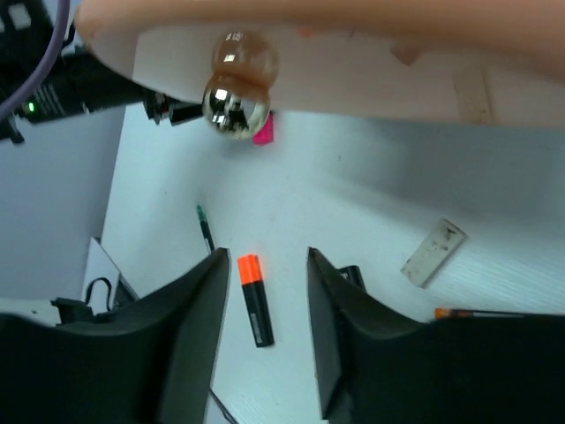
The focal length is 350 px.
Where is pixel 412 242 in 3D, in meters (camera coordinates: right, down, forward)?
(0.107, 0.021, 0.284)

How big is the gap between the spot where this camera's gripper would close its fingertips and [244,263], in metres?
0.266

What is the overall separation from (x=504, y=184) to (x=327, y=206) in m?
0.154

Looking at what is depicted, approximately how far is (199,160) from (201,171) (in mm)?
19

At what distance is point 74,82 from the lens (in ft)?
1.008

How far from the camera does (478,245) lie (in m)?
0.250

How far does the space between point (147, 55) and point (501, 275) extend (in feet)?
0.826

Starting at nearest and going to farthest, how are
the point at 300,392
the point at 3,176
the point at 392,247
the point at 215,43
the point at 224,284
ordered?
the point at 215,43
the point at 224,284
the point at 392,247
the point at 300,392
the point at 3,176

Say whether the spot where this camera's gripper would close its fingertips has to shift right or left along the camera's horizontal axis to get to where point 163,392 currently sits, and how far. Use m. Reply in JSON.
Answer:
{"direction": "left", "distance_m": 0.016}

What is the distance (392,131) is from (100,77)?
26.9cm

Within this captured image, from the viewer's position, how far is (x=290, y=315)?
0.374 m

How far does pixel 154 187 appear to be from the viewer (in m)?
0.619

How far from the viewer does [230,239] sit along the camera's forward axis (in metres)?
0.455

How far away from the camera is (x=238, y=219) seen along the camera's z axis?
17.57 inches

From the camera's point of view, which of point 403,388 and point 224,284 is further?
point 224,284

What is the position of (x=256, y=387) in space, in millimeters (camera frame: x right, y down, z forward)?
(-31, 200, 405)

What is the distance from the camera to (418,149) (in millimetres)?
285

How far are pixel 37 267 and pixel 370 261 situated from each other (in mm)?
786

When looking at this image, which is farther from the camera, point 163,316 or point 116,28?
point 116,28

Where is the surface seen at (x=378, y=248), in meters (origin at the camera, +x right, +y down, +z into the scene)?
(0.084, 0.028, 0.306)

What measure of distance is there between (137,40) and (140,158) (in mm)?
610

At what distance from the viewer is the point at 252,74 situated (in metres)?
0.107

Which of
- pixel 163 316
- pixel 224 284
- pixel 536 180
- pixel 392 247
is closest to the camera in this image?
pixel 163 316

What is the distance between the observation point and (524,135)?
0.233m

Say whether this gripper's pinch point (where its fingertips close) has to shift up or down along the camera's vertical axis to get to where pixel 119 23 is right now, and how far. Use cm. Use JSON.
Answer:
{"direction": "up", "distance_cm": 7.3}

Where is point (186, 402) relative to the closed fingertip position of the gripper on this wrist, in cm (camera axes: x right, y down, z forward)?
(-1.6, 2.7, -6.8)

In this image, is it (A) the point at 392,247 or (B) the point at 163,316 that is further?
(A) the point at 392,247
